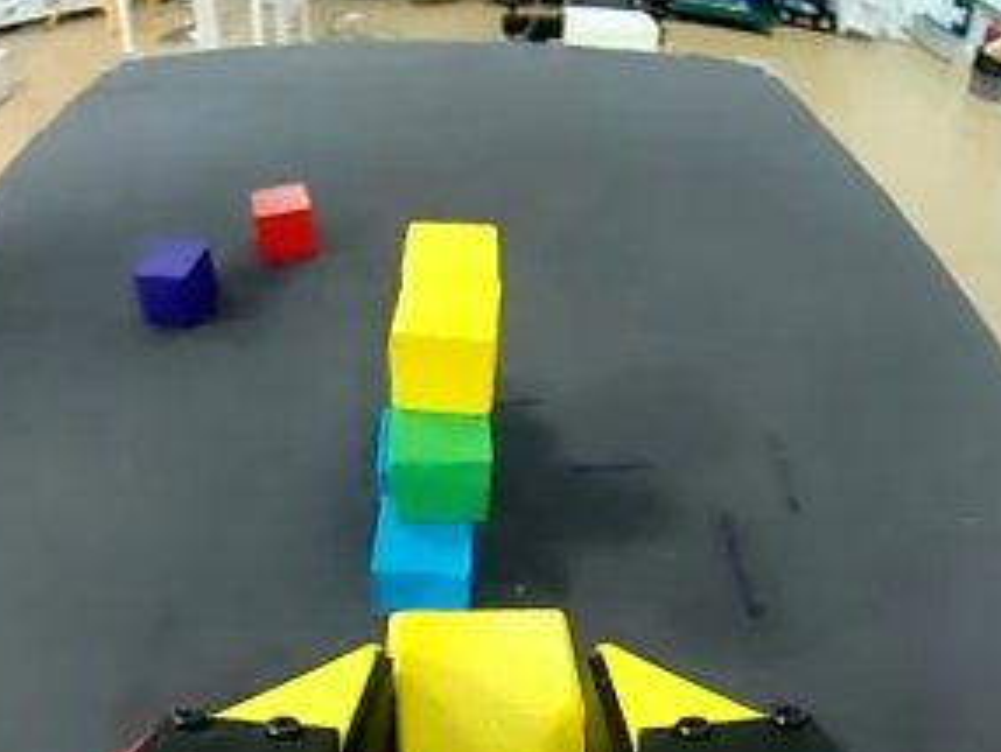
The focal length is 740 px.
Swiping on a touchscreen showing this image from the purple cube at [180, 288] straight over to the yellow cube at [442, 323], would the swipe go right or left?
right
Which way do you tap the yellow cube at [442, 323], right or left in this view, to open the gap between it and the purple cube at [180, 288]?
right
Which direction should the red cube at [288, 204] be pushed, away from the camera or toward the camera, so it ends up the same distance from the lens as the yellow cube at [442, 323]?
toward the camera
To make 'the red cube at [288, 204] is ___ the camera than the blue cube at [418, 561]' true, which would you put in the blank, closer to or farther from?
farther from
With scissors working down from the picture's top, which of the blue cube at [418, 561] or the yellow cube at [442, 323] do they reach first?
the yellow cube
